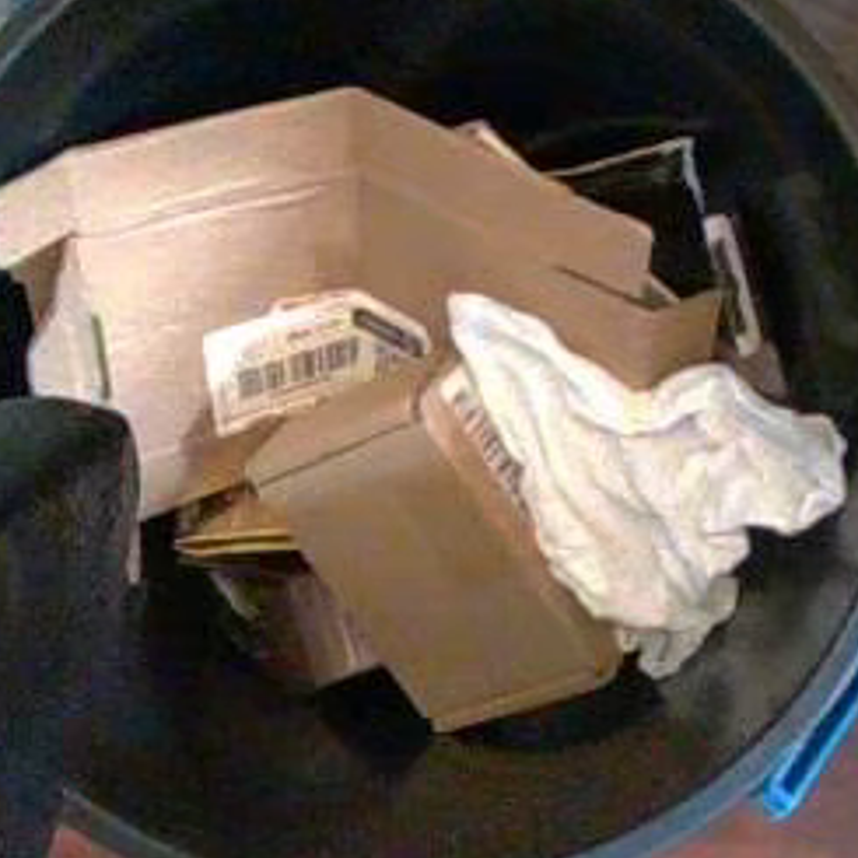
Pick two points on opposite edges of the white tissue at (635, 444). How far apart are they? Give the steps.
Actual span ≈ 12.0 cm
Edges: (489, 299), (745, 554)
Span in the image = √((745 − 489)² + (554 − 299)²) = 361 px
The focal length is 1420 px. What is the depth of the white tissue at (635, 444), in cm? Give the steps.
Distance from the camera = focal length × actual span / span in the image = 1420 × 12.0 / 361 = 47.2 cm
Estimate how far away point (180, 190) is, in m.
0.471
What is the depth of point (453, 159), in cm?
47.3
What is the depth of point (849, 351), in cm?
44.4
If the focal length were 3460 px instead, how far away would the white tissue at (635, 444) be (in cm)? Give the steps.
Distance from the camera = focal length × actual span / span in the image = 3460 × 12.0 / 361 = 115.0 cm
